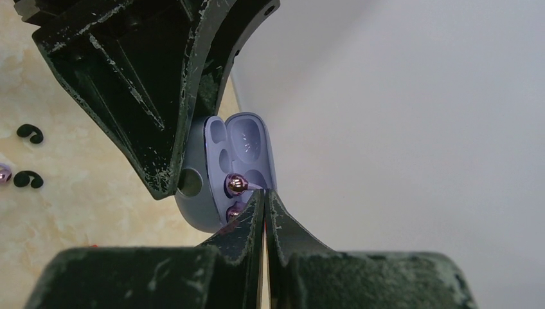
Question: So how far away from us is the glossy purple earbud at (x=235, y=184) in this picture?
Answer: 146 millimetres

Question: Depth to the spot at (x=281, y=20), please.
Answer: 697 millimetres

Question: Which sits further from the lens, the spot at (x=295, y=90) or the spot at (x=430, y=56)?
Answer: the spot at (x=295, y=90)

Question: Say how far the spot at (x=302, y=125) is from the glossy purple earbud at (x=235, y=184).
Answer: 539 millimetres

Question: Tell me if the spot at (x=302, y=125) is nearer to the camera than 2000 millimetres. Reply YES or NO.
Answer: YES

